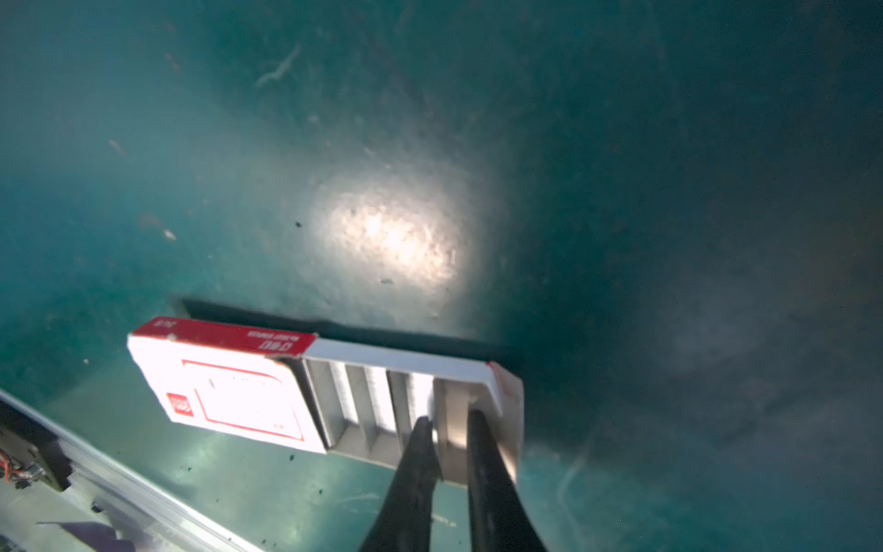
The slid-open white-and-red box at (305, 392), left of the hand or right of it?
Answer:
left
